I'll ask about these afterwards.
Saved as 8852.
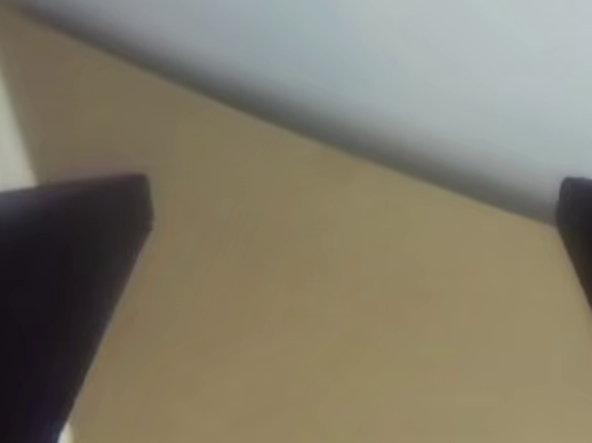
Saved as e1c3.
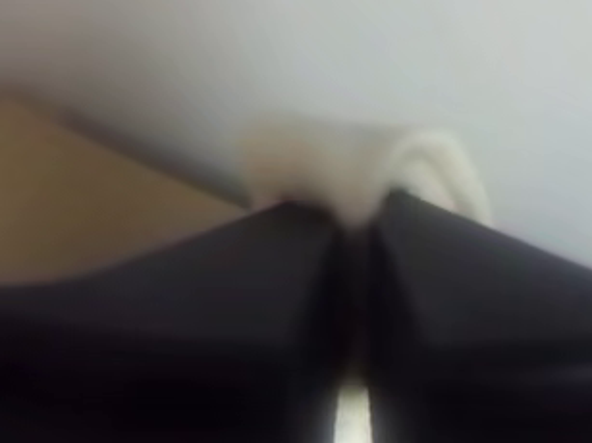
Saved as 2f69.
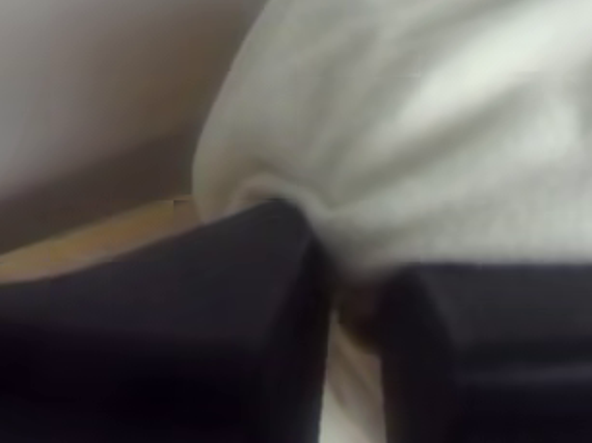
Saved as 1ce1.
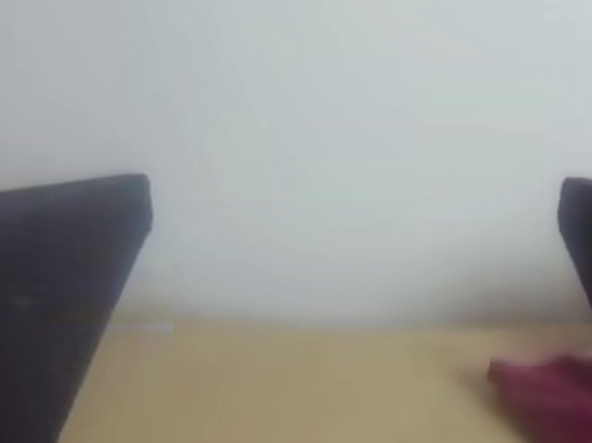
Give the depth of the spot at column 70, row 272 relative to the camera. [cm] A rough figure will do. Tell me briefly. Somewhere near 9 centimetres.
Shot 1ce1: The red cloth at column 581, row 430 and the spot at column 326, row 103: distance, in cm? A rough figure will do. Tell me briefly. Roughly 44 centimetres.
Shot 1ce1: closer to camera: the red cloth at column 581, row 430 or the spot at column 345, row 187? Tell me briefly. It looks like the red cloth at column 581, row 430 is nearer.
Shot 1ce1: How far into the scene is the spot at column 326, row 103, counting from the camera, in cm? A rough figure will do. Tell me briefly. Roughly 69 centimetres.
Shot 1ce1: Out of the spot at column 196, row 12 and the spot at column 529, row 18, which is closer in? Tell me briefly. The spot at column 529, row 18 is closer to the camera.
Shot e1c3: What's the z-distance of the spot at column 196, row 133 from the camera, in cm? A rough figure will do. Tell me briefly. Around 85 centimetres.
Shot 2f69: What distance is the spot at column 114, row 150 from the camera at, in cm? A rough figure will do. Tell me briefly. Looks like 49 centimetres.
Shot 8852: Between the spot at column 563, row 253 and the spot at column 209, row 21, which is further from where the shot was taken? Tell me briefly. The farther one is the spot at column 209, row 21.
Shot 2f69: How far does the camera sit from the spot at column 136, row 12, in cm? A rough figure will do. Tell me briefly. The camera is 38 centimetres from the spot at column 136, row 12.
